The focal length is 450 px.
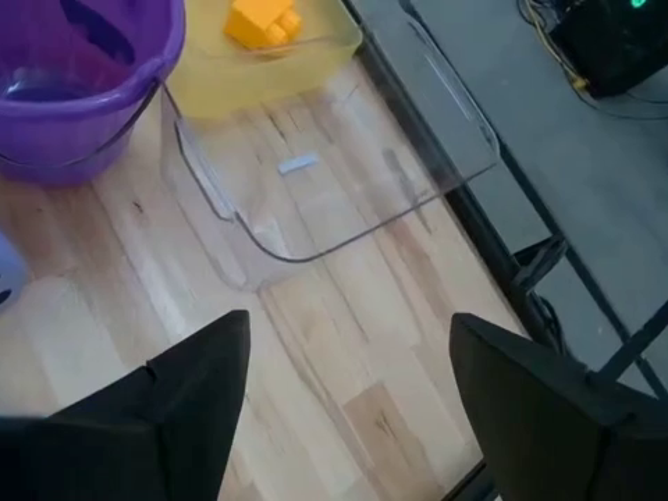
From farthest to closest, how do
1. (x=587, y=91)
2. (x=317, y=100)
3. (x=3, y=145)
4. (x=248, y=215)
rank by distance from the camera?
(x=587, y=91) → (x=317, y=100) → (x=248, y=215) → (x=3, y=145)

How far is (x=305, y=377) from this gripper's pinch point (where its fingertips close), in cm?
26.7

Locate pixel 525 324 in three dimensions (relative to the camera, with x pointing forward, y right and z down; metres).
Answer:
(0.482, 0.198, 0.078)

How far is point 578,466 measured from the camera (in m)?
0.07

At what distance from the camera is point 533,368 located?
0.08 m

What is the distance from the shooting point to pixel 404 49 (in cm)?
43.7

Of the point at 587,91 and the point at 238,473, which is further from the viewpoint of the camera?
the point at 587,91

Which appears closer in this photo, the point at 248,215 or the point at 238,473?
the point at 238,473

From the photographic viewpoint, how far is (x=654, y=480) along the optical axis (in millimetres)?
53

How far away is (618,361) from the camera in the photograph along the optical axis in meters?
1.83

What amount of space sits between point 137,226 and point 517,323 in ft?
1.25

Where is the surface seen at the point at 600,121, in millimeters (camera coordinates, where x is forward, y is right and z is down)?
(2485, 1418, -687)

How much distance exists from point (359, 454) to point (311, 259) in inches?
6.43

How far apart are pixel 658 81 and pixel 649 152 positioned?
556mm

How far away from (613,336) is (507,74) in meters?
1.31

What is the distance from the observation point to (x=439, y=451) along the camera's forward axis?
0.39 metres

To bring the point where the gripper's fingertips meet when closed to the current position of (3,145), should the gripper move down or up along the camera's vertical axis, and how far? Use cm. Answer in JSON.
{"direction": "up", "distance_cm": 7.6}

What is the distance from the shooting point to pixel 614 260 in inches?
81.61

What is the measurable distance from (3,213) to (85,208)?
0.05m

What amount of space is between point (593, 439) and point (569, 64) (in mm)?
2986

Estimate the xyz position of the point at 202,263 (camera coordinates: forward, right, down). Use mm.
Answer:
(357, -105, 11)

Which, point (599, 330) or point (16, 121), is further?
point (599, 330)

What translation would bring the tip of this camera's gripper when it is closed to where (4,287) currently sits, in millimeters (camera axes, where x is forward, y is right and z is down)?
(148, -201, 3)

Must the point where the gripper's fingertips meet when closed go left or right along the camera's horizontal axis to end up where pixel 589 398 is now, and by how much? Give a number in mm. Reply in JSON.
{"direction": "right", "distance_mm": 32}

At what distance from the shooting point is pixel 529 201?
1.98m

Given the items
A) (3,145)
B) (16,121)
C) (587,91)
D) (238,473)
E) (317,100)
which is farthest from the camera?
(587,91)

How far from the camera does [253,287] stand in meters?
0.37
